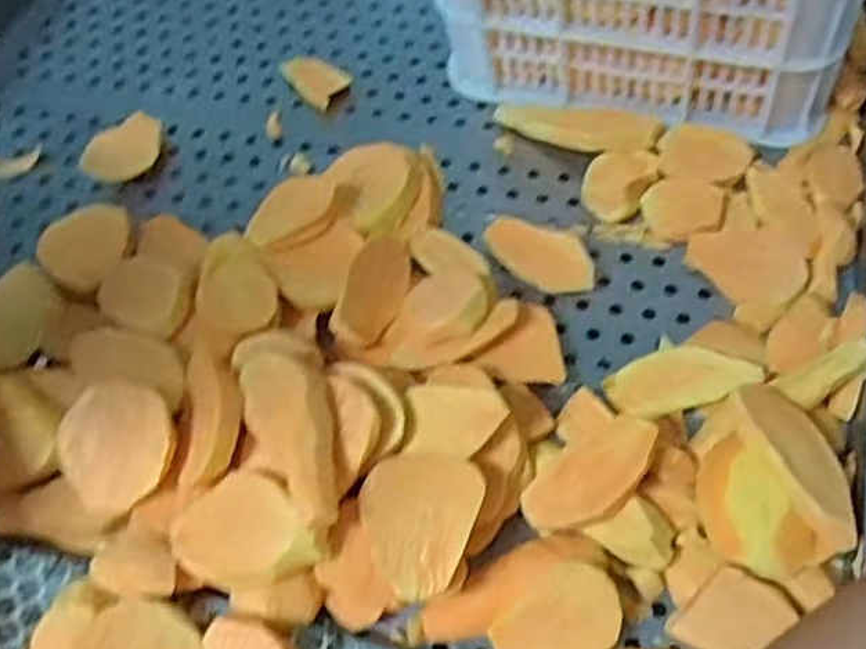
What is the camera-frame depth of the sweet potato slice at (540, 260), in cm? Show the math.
Opposite edges: (485, 242), (595, 270)
Physical span parallel to the image plane ≈ 9.4 cm
Span in pixels = √((595 - 485)² + (270 - 242)²) = 114 px
Focal length ≈ 830 px
Depth = focal length × physical span / span in pixels = 830 × 9.4 / 114 = 68.4 cm
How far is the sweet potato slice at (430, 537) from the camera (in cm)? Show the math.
Opposite edges: (419, 452), (419, 603)
Physical span parallel to the image plane ≈ 9.8 cm
Span in pixels = 603 - 452 = 151 px
Depth = focal length × physical span / span in pixels = 830 × 9.8 / 151 = 53.9 cm
